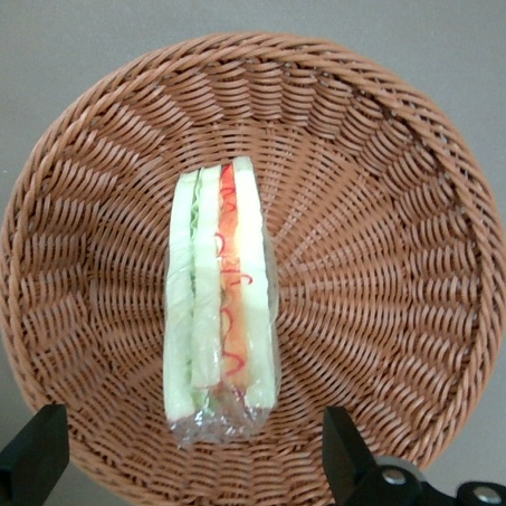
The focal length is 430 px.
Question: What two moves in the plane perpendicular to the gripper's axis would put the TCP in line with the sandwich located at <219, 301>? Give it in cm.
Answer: right 0.7cm, then up 3.3cm

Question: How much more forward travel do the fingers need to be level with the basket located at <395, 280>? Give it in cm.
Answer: 12.5cm

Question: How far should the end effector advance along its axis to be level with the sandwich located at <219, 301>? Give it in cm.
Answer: 4.5cm

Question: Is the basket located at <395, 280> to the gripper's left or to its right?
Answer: right

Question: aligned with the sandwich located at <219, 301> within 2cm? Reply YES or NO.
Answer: NO

